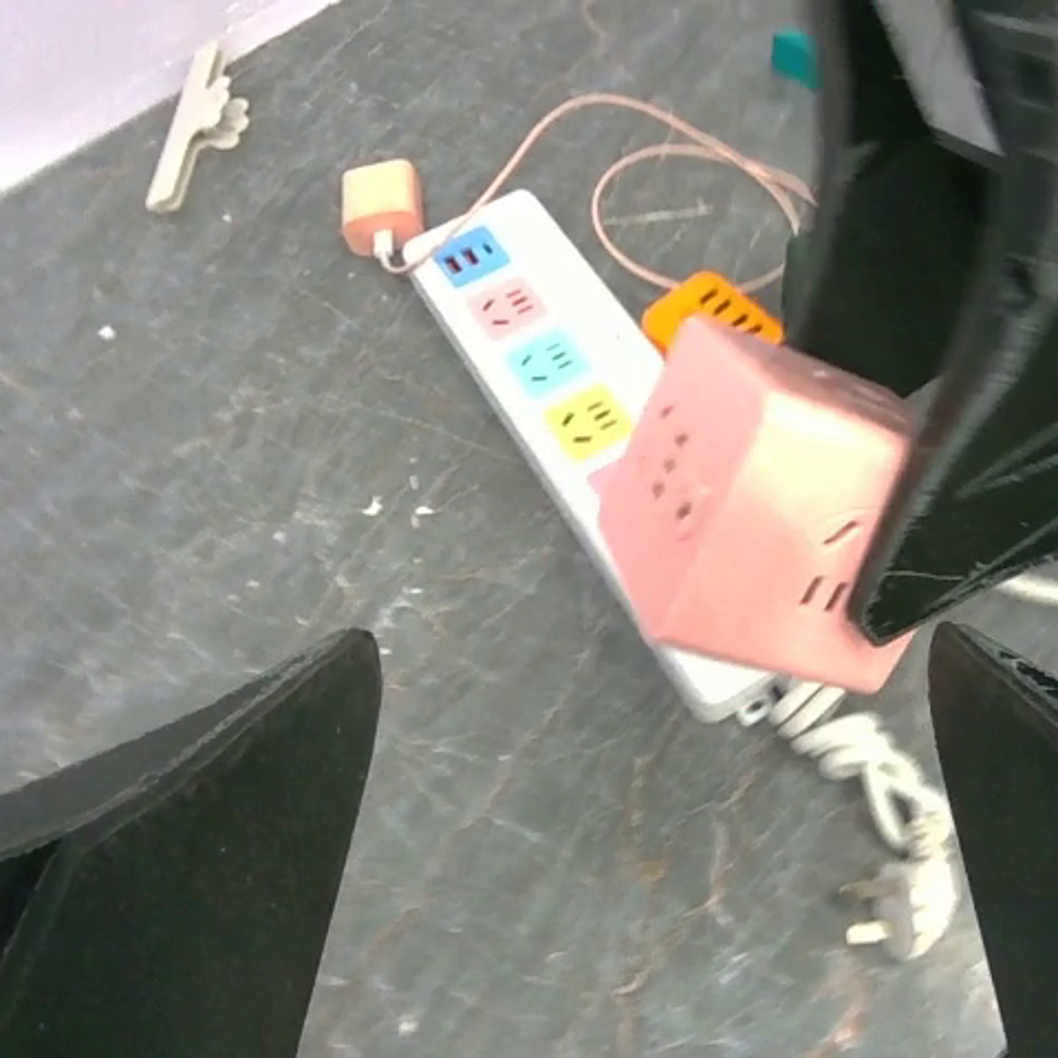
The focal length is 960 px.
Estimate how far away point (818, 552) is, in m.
0.192
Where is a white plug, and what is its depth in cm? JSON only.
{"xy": [911, 893], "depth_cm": 34.3}
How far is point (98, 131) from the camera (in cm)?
60.4
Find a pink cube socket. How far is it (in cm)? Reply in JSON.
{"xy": [748, 483], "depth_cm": 18.2}
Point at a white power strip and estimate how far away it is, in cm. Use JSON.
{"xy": [554, 347], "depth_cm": 46.4}
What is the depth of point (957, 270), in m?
0.236
